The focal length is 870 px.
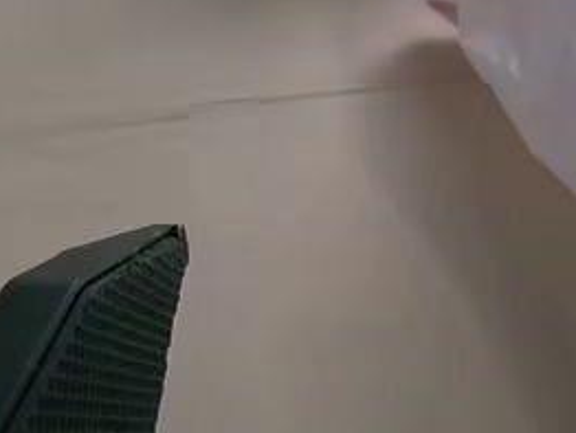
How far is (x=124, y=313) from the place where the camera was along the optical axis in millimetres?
86

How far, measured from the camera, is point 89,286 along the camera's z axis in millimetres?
80

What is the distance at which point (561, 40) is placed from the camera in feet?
0.656

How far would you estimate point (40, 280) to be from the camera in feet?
0.267

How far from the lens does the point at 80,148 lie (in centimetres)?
26.5

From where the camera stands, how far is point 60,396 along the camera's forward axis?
71 millimetres

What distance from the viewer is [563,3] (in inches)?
7.91

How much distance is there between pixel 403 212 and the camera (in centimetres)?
25.0

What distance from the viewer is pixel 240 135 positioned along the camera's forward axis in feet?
0.892
